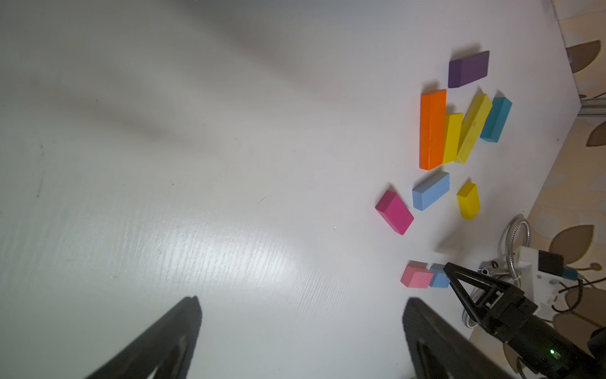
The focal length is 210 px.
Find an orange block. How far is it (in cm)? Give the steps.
Location: (434, 99)
Opposite edges: (420, 129), (444, 130)
Apparent span = √((444 - 420)² + (130 - 129)²) = 24 px
Actual span ≈ 2.9 cm
Depth = focal length × actual span / apparent span = 210 × 2.9 / 24 = 25.4 cm
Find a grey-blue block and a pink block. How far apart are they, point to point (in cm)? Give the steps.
Grey-blue block: pixel (434, 187), depth ≈ 29.3 cm
Pink block: pixel (392, 208), depth ≈ 26.4 cm
Offset across the image ≈ 7.5 cm
Depth offset = 29.3 - 26.4 = 2.9 cm
Distance = √(offset across the image² + depth offset²) = √(7.5² + 2.9²) = 8.0 cm
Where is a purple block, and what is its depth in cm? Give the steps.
Location: (468, 69)
Opposite edges: (465, 57), (472, 81)
Apparent span = √((472 - 465)² + (81 - 57)²) = 25 px
Actual span ≈ 3.1 cm
Depth = focal length × actual span / apparent span = 210 × 3.1 / 25 = 26.0 cm
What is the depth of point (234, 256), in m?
0.198
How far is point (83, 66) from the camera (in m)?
0.122
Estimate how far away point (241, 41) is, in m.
0.155
